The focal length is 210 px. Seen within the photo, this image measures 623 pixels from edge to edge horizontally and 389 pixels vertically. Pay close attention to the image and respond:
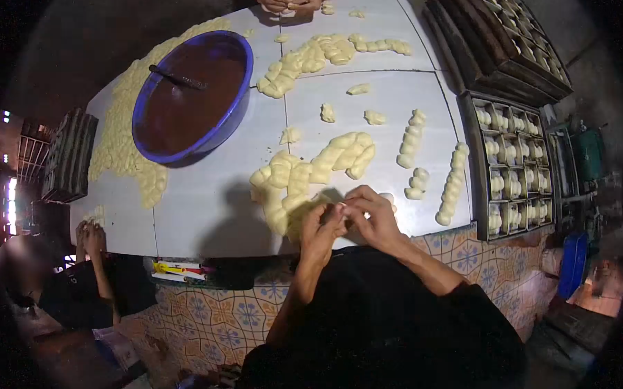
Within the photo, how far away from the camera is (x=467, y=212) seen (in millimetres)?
485

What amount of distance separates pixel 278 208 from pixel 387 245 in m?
0.292

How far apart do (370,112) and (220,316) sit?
177.1 cm

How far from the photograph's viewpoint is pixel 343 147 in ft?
1.710

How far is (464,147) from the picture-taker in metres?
0.487

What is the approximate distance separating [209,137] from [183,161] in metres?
0.268

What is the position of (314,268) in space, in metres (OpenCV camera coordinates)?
(0.005, 0.126, 0.348)

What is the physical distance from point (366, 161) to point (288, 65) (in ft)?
1.214

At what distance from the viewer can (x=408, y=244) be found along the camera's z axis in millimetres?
325

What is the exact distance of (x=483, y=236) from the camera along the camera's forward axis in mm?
446

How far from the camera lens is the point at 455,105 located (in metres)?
0.511

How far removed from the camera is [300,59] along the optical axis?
21.52 inches

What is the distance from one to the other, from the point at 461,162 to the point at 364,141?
0.293 m

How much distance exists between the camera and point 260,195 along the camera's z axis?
52.9cm

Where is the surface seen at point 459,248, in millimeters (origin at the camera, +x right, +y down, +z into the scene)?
(1123, 419, 1288)

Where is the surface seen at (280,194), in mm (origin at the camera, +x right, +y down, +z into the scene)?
(-77, 1, 530)

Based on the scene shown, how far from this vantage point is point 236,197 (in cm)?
54.5

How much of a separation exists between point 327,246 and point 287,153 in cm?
28.4
